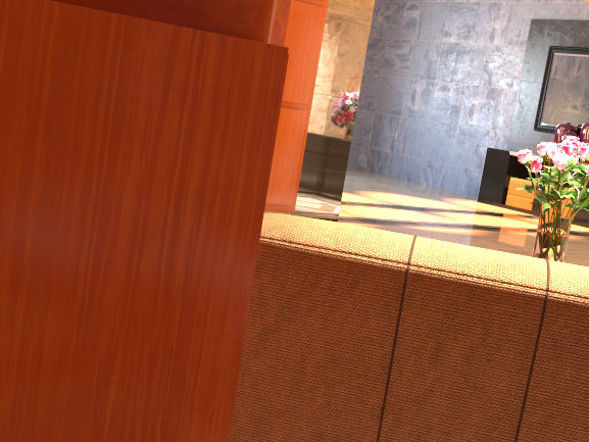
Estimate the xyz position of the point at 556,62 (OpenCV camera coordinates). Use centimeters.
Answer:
(405, -245, 1421)

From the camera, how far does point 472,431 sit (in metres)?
1.01

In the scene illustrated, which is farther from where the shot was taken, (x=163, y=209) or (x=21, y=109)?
(x=163, y=209)

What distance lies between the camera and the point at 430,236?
903 cm

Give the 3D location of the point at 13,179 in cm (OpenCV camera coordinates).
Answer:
(-12, -2, 38)

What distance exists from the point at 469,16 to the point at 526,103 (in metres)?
2.04

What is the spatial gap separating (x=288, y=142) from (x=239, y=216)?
657 cm

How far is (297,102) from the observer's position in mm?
6979

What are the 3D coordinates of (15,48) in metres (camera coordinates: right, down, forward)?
(-0.12, -0.07, 0.37)

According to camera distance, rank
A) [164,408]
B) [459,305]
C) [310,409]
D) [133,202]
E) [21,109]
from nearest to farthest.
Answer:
1. [21,109]
2. [133,202]
3. [164,408]
4. [459,305]
5. [310,409]

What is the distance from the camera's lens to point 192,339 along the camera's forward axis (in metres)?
0.46

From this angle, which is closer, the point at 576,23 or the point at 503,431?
the point at 503,431

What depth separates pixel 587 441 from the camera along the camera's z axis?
0.98 metres

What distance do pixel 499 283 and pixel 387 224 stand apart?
8.54m

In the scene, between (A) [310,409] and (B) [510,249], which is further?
(B) [510,249]

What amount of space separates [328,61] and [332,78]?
0.14 metres

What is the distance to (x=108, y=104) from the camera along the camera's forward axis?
1.32 feet

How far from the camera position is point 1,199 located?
38 cm

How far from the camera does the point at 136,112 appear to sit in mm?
413

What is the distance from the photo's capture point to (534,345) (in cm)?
97

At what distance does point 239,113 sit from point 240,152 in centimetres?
2

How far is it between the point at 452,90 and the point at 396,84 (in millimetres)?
1393

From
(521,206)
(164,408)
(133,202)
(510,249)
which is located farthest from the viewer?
(521,206)
